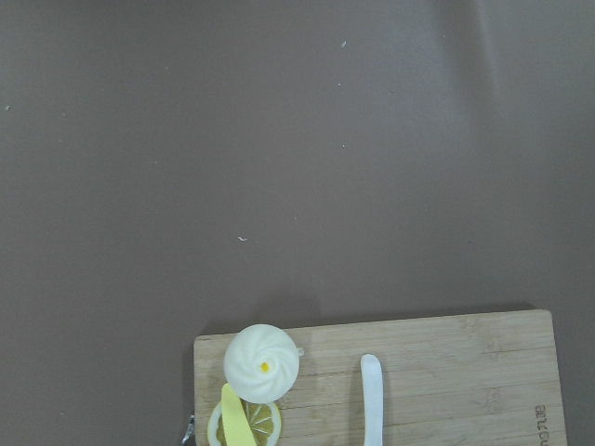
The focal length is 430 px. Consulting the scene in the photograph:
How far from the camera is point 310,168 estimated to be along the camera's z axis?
1.332 ft

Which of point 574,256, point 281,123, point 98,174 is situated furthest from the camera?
point 574,256

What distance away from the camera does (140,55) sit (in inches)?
15.59

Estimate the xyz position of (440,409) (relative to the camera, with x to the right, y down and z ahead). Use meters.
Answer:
(0.125, 0.161, 0.379)

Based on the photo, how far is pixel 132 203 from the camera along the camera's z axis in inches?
14.83

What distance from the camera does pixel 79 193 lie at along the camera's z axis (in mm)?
371

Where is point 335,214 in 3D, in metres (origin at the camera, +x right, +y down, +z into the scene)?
(0.035, -0.011, 0.404)

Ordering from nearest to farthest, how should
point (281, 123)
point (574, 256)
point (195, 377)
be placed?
point (195, 377) < point (281, 123) < point (574, 256)

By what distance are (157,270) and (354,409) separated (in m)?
0.206

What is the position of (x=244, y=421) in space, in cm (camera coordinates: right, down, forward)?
(-4.3, 15.6, 34.4)

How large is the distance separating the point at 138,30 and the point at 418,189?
302 millimetres

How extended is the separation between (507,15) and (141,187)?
0.419 metres

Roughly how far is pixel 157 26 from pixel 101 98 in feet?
0.285

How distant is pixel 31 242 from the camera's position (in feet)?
1.180

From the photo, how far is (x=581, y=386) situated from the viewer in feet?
1.372

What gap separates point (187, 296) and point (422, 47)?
0.337 m

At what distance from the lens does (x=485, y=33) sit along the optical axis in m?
0.456

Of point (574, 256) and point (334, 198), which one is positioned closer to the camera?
point (334, 198)

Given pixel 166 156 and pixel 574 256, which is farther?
pixel 574 256

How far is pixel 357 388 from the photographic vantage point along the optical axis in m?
0.370

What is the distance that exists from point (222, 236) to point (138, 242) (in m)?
0.071

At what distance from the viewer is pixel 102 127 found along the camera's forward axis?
1.252 ft

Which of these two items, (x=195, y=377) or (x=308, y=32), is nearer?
(x=195, y=377)
